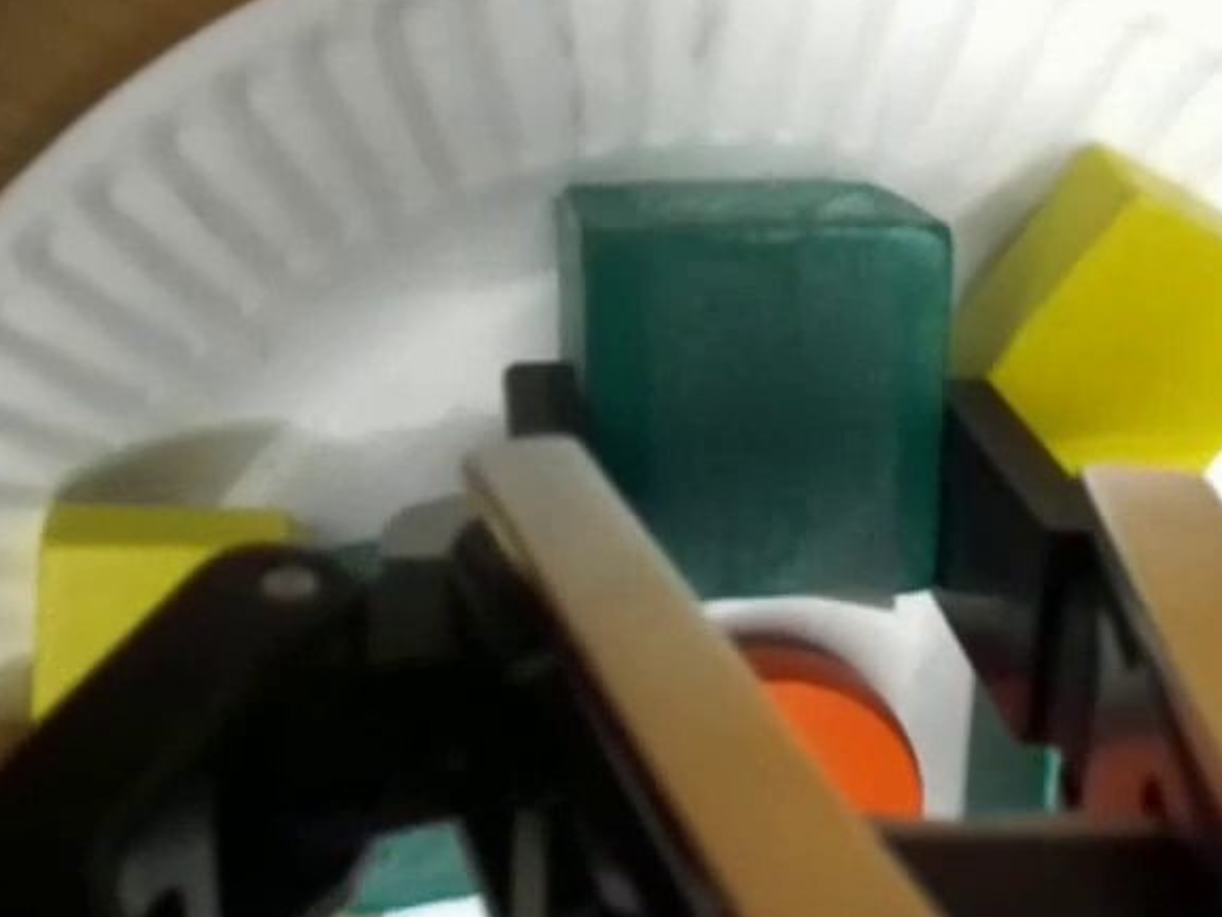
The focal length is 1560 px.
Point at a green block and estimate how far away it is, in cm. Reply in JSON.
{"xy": [754, 289], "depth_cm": 15.2}
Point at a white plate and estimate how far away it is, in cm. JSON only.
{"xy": [255, 268], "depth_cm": 17.5}
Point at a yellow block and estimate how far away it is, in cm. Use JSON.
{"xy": [1140, 315], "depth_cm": 16.6}
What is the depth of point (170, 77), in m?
0.161
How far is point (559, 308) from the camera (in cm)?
17.4
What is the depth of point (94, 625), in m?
0.171
